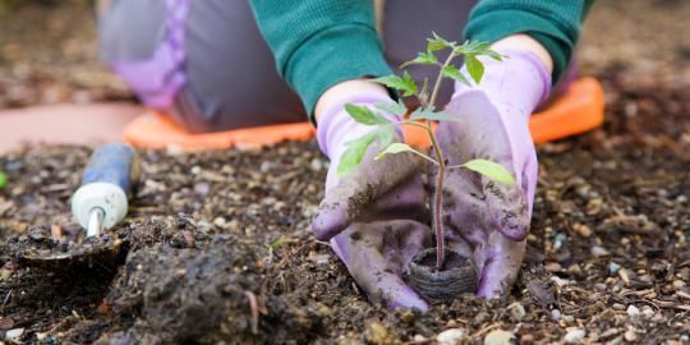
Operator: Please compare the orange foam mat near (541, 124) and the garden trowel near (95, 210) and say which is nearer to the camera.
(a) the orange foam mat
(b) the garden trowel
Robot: b
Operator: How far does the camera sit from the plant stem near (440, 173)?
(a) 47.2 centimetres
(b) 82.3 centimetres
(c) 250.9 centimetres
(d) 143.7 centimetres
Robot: b
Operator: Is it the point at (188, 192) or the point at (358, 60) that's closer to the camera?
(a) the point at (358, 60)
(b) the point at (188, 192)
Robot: a
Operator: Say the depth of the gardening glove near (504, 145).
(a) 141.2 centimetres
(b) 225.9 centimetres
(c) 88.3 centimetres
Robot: c
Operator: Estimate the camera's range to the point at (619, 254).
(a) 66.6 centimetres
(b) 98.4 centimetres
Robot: b
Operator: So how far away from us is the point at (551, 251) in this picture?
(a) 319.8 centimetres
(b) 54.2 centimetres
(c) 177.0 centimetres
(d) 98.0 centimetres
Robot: d
